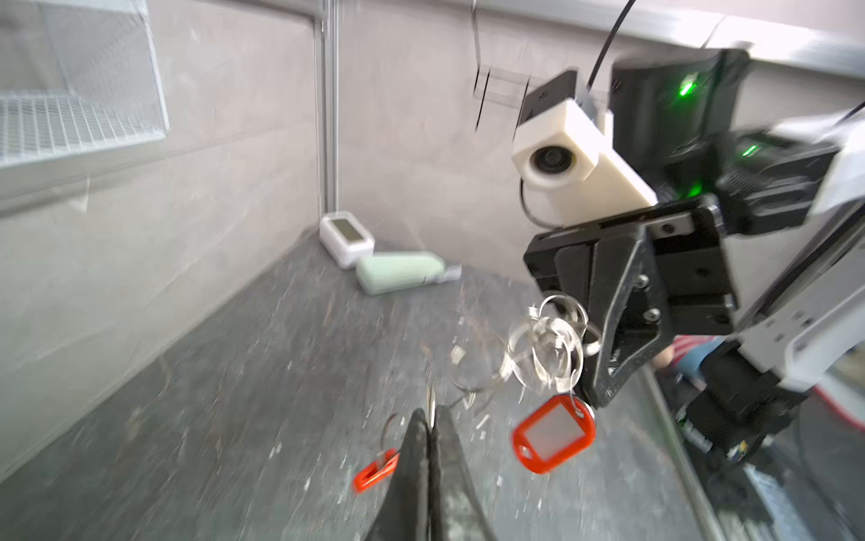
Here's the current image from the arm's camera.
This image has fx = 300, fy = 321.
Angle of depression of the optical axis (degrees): 35
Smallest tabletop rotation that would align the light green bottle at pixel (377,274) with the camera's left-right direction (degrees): 22
